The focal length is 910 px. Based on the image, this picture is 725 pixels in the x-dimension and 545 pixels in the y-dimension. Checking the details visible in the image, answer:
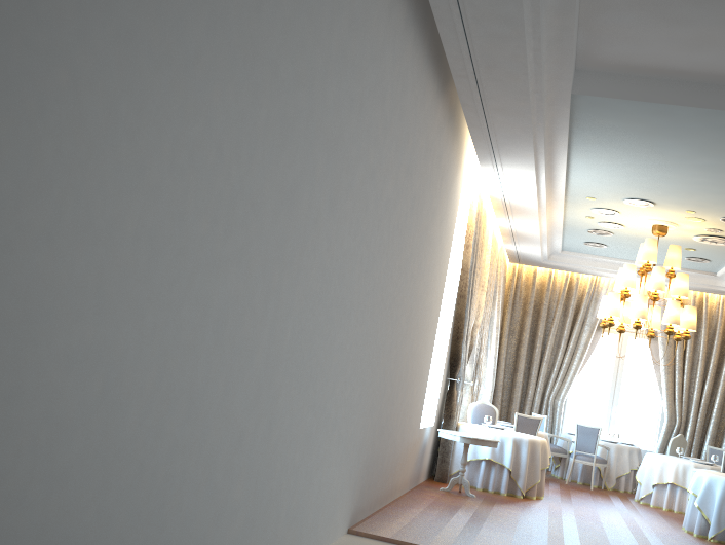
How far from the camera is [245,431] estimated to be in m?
4.77

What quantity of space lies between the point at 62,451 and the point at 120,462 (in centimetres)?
45

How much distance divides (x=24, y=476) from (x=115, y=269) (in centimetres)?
75

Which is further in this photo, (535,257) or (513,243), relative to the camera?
(535,257)

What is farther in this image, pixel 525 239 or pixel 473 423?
pixel 525 239

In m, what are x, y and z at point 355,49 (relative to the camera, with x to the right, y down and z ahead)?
(-0.04, -1.39, 5.69)

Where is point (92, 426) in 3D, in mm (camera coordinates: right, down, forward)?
(-936, 533, 3160)

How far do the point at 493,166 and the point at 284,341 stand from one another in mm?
6441

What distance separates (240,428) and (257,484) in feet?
1.89

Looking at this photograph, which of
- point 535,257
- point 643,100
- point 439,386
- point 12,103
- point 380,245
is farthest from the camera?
point 535,257

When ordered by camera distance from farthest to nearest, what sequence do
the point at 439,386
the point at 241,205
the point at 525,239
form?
the point at 525,239 > the point at 439,386 > the point at 241,205

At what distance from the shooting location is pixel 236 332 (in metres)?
4.41

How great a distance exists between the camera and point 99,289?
10.0ft

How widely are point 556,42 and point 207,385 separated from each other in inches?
184

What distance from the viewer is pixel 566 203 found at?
13571 millimetres

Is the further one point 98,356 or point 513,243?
point 513,243

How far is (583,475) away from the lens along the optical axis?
16.6m

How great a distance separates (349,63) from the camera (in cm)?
560

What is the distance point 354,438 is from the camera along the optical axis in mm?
7509

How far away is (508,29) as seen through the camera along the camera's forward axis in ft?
22.4

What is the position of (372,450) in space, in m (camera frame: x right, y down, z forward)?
(0.09, 1.64, 8.36)

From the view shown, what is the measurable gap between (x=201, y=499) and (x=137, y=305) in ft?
4.41

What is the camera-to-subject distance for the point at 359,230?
6.55 m
